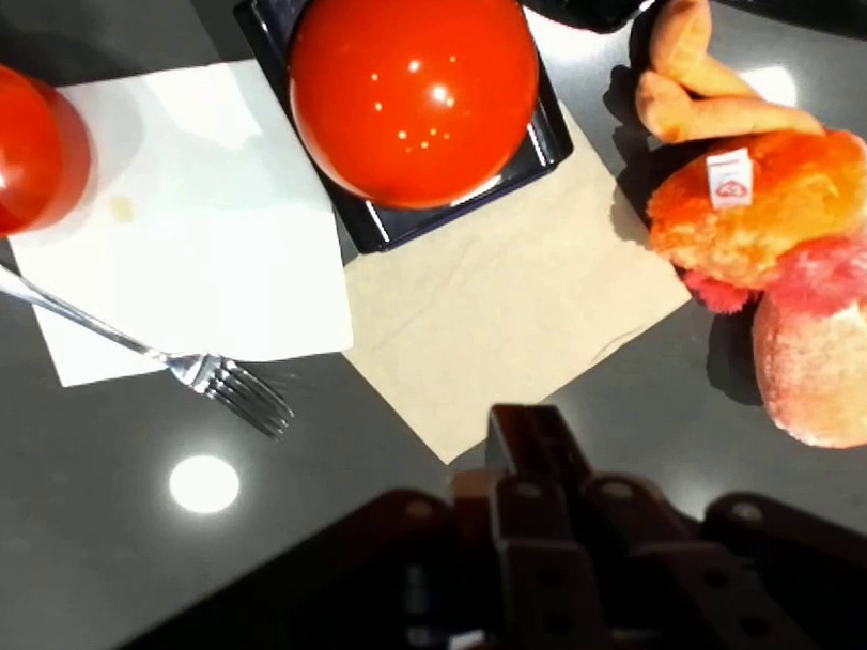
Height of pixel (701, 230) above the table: 0.053 metres
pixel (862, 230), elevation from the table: 0.064 metres
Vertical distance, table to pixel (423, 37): 0.110 metres
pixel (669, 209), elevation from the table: 0.043 metres
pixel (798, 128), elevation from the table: 0.046 metres
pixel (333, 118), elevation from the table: 0.106 metres
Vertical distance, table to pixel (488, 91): 0.108 metres
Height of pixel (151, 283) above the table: 0.000 metres
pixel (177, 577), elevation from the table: 0.000 metres
